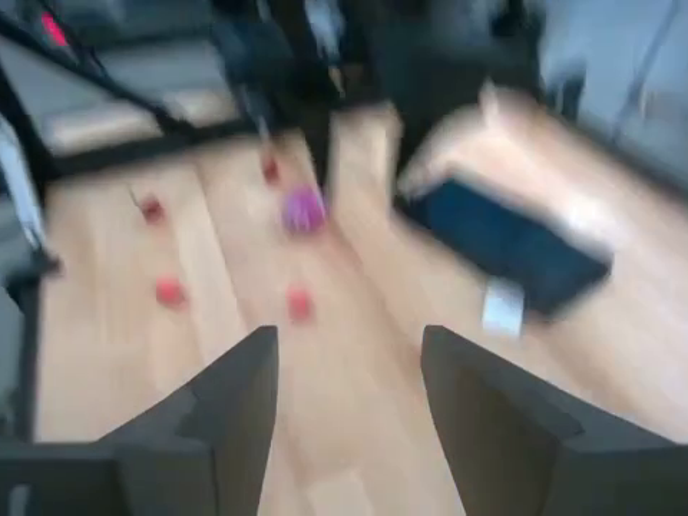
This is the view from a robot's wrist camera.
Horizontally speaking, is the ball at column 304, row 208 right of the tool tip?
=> no
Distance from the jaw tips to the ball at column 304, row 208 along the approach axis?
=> 42.4 cm more.
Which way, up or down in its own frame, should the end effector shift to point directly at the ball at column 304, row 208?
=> Go down.
